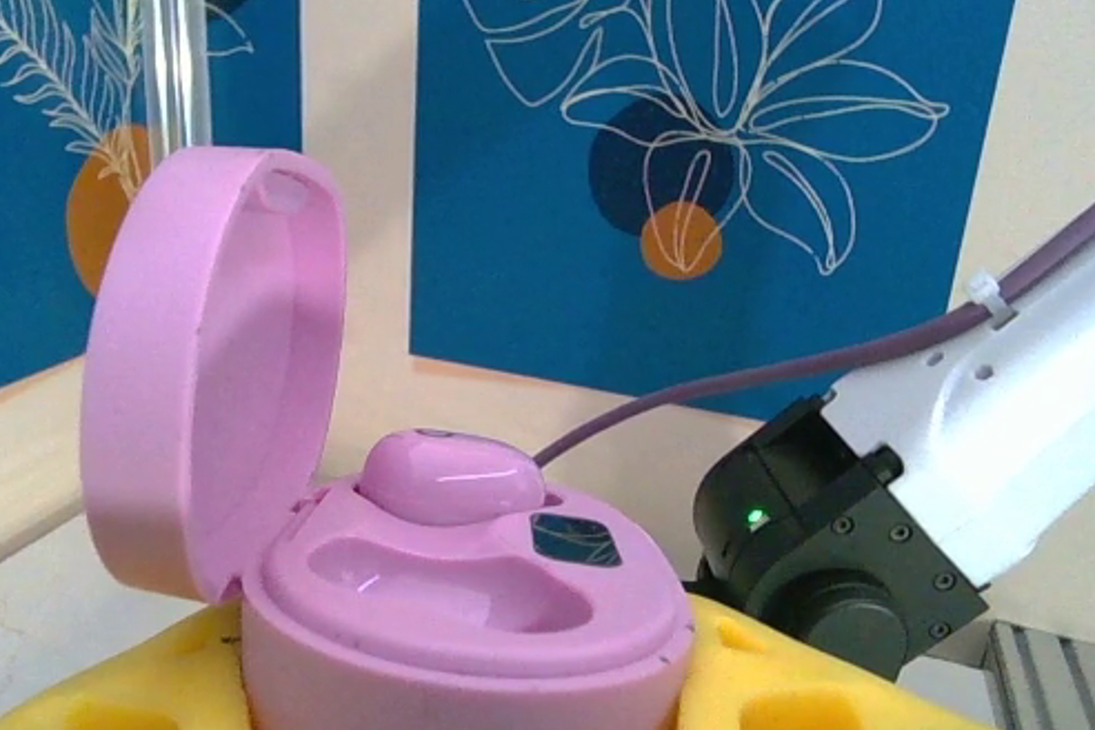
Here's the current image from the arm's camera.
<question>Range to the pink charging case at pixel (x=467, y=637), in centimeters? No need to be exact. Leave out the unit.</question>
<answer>6</answer>
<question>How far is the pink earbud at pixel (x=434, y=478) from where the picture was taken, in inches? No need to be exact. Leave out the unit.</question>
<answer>3</answer>
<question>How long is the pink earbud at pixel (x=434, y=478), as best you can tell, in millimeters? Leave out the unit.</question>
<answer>19</answer>
